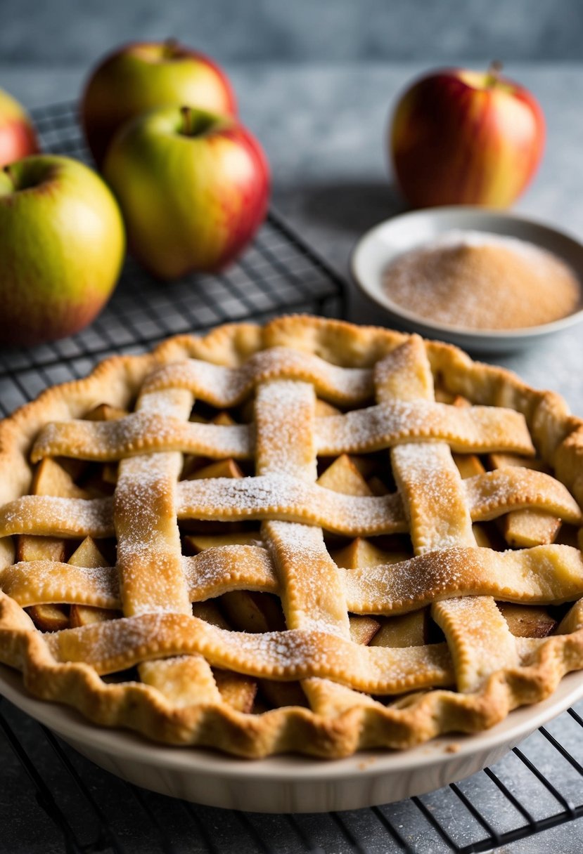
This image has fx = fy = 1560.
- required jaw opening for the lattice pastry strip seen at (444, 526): 0.023 metres
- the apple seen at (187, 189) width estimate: 0.077 metres
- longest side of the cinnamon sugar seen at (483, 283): 0.099 metres
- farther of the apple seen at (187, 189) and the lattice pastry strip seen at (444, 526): the apple
